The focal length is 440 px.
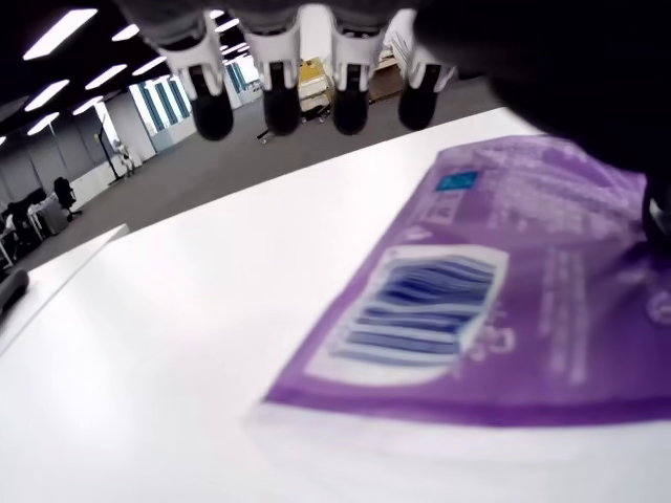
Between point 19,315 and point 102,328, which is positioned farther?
point 19,315

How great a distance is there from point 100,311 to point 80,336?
36mm

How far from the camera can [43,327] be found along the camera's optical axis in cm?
36.3

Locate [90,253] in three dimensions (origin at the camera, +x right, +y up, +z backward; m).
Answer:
(-0.349, -0.003, -0.551)

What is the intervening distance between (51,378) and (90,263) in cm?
28.5

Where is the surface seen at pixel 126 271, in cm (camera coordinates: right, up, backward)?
(-20.9, -2.1, -40.4)

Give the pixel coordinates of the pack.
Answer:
[504,303]

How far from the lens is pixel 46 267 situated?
2.060 ft

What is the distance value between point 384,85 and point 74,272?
4141mm

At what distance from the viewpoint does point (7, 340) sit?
1.243 ft

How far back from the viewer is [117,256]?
0.476 metres

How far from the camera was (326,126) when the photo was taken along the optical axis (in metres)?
3.695

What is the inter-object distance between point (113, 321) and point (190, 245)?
0.367 feet

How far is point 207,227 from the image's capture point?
0.421 meters

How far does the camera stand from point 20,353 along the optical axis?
12.83 inches

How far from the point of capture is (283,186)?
44.6 centimetres
